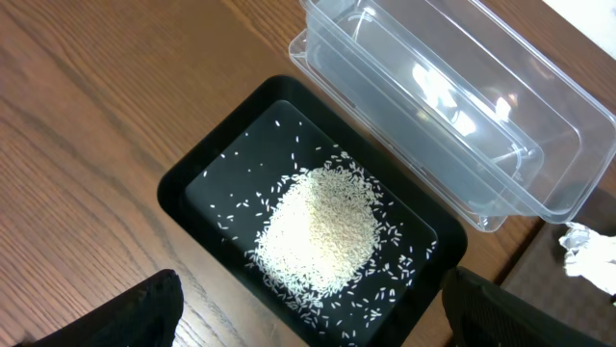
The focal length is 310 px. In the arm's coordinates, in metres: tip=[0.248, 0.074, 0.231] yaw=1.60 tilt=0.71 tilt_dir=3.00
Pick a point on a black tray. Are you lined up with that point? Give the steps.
Black tray: at (244, 173)
Where the gripper would land if it went straight down: (275, 261)
Error right in the image ≈ -0.035 m
Error up in the image ≈ 0.092 m
Image right, in the arm's axes = (cos(yaw), sin(yaw)) = (cos(1.60), sin(1.60)) = (-0.029, 1.000)
Image up, in the arm's axes = (-sin(yaw), cos(yaw)) = (-1.000, -0.029)
Move = error right * image right + error up * image up = -0.035 * (-0.029, 1.000) + 0.092 * (-1.000, -0.029) = (-0.091, -0.038) m
Goal = tip + move = (0.248, 0.074) + (-0.091, -0.038) = (0.157, 0.036) m
Length of the move = sqrt((-0.091)^2 + (-0.038)^2) = 0.099 m
Lined up (within 0.02 m)? 0.099 >= 0.02, so no
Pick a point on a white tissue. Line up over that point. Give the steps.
White tissue: at (591, 247)
Where the gripper would land if it went straight down: (275, 261)
Error right in the image ≈ 0.347 m
Error up in the image ≈ 0.016 m
Image right, in the arm's axes = (cos(yaw), sin(yaw)) = (cos(1.60), sin(1.60)) = (-0.029, 1.000)
Image up, in the arm's axes = (-sin(yaw), cos(yaw)) = (-1.000, -0.029)
Move = error right * image right + error up * image up = 0.347 * (-0.029, 1.000) + 0.016 * (-1.000, -0.029) = (-0.026, 0.347) m
Goal = tip + move = (0.248, 0.074) + (-0.026, 0.347) = (0.222, 0.421) m
Length of the move = sqrt((-0.026)^2 + 0.347^2) = 0.348 m
Lined up to begin with (within 0.02 m)? 0.348 >= 0.02, so no
